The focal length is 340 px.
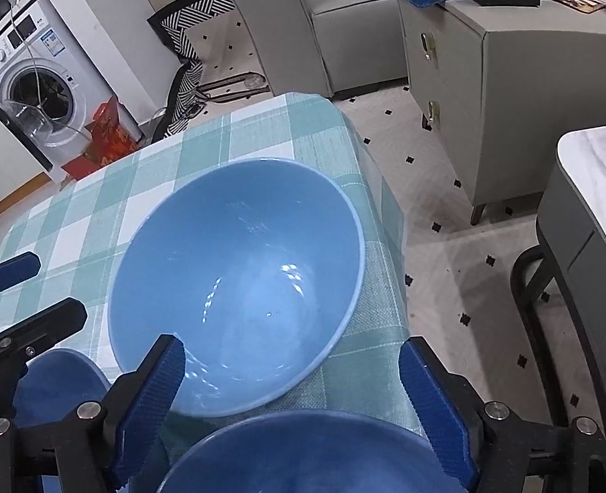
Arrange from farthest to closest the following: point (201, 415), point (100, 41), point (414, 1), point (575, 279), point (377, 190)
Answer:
point (100, 41) → point (414, 1) → point (575, 279) → point (377, 190) → point (201, 415)

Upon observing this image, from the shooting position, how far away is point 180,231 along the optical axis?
0.243 metres

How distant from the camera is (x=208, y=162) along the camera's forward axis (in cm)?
39.0

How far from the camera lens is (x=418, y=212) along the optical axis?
2.583 feet

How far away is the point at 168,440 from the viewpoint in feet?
0.742

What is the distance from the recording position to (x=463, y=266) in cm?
68.3

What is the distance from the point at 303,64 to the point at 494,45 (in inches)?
29.08

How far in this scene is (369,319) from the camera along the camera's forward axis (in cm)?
23.6

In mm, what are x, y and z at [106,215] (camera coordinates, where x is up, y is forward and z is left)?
(43, 404, 262)

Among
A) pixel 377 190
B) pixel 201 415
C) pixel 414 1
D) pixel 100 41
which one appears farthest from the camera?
pixel 100 41

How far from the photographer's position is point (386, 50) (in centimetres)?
91.2

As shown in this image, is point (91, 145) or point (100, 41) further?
point (91, 145)

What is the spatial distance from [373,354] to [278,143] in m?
0.249

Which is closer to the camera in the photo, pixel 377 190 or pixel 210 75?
pixel 377 190

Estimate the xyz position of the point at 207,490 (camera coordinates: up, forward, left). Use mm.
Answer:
(-126, 139, 48)

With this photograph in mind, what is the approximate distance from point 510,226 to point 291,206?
0.676m

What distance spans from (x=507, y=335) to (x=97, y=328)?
2.252ft

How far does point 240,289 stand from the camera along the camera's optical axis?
0.251 meters

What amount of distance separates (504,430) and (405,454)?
7.6cm

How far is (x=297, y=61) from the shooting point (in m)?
0.955

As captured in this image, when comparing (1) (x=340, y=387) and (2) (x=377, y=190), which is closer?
(1) (x=340, y=387)

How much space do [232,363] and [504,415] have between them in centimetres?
19.5

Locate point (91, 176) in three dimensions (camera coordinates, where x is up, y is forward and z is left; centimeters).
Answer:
(11.7, 47.8, 34.5)
